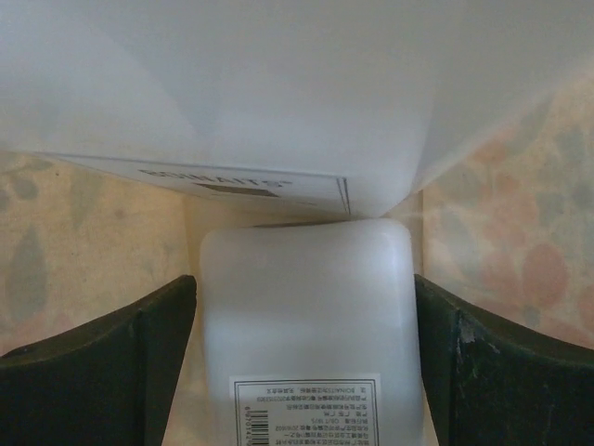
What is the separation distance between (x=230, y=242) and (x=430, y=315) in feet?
0.22

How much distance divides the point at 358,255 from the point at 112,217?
125mm

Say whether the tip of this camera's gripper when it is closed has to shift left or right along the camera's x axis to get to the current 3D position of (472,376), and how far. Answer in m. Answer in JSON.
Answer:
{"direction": "right", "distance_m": 0.037}

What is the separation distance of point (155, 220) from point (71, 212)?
0.150ft

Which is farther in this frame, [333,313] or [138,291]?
[138,291]

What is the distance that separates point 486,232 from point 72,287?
19.1cm

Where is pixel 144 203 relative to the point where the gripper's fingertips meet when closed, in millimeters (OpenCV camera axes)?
(-75, -27, 24)

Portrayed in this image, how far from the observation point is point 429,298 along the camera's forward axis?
0.10m

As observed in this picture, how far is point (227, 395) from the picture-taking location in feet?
0.40

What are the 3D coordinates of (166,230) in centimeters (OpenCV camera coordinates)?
(-6.5, 0.1, 17.2)

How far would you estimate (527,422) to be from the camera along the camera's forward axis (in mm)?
61

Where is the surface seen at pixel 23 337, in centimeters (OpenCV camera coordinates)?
(-14.3, 5.6, 18.4)

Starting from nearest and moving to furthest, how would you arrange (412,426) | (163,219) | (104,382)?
(104,382) < (412,426) < (163,219)

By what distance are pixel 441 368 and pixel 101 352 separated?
7.7 centimetres

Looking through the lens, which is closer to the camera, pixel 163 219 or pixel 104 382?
pixel 104 382

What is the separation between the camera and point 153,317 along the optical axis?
0.293 ft

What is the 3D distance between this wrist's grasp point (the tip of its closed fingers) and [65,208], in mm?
125

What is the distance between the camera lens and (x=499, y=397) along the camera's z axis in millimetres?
67

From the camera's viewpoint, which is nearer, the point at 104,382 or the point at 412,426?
the point at 104,382

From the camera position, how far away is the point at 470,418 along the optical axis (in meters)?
0.08

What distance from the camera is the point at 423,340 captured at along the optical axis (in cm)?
10.7

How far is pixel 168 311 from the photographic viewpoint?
3.81 inches

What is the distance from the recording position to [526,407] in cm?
6.0

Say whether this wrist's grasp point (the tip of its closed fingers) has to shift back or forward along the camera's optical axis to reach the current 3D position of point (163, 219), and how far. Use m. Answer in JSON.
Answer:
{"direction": "forward", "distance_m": 0.022}

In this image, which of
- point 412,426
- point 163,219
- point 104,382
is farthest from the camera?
point 163,219

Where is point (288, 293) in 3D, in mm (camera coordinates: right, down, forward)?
(-5, 22, 121)

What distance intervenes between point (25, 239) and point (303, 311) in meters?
0.16
